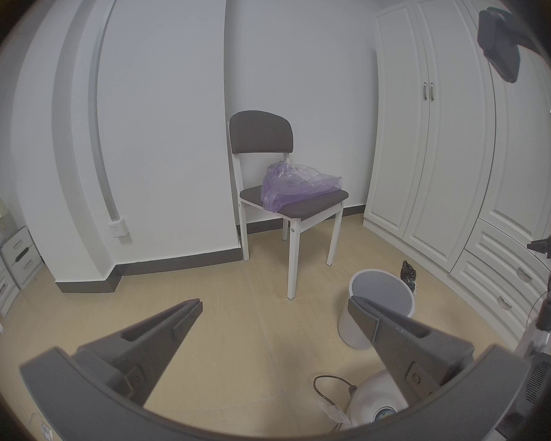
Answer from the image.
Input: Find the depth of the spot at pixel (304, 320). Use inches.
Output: Approximately 23.1 inches.
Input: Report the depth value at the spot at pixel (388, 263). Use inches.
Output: Approximately 34.2 inches.
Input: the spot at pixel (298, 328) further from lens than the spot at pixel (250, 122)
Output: No.
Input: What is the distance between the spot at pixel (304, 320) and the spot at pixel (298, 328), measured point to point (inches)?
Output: Approximately 1.9 inches.
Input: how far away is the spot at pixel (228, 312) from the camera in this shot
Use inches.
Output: Approximately 24.0 inches.
